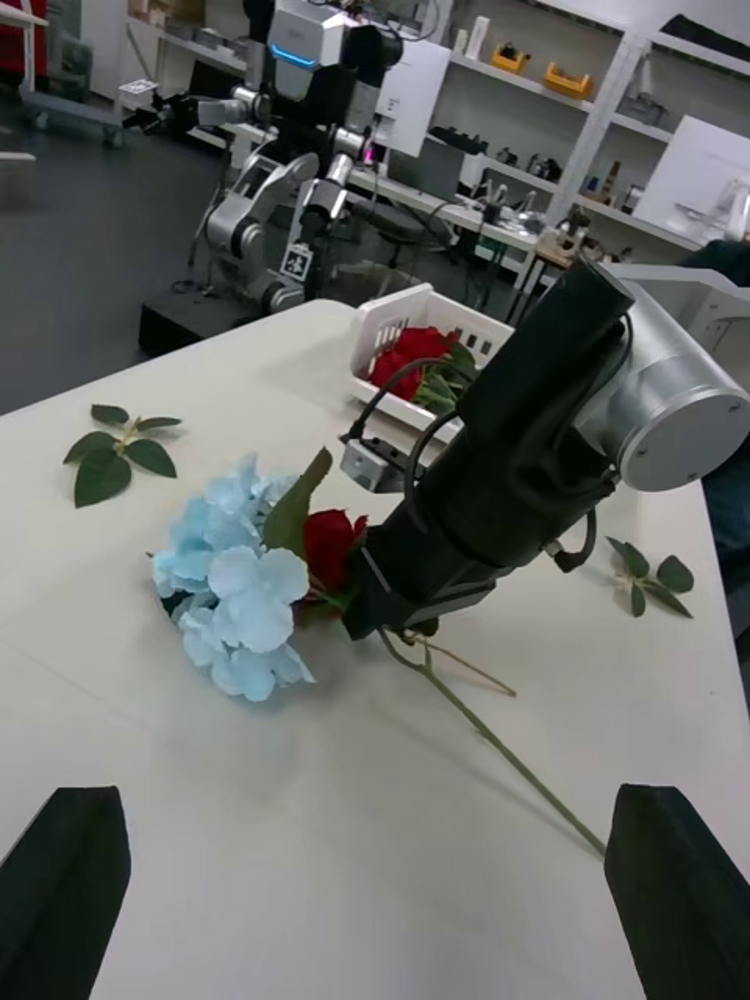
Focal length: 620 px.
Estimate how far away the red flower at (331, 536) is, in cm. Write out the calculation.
True span ≈ 5.9 cm
Edges: (315, 585), (340, 510)
Apparent span = √((340 − 315)² + (585 − 510)²) = 79 px
Depth = focal length × true span / apparent span = 620 × 5.9 / 79 = 46.3 cm
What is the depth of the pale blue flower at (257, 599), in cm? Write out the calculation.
True span ≈ 5.7 cm
Edges: (257, 555), (257, 652)
Apparent span = 652 − 555 = 97 px
Depth = focal length × true span / apparent span = 620 × 5.7 / 97 = 36.4 cm
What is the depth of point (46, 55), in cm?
574.3
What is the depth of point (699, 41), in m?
4.423
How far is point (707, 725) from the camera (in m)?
0.520
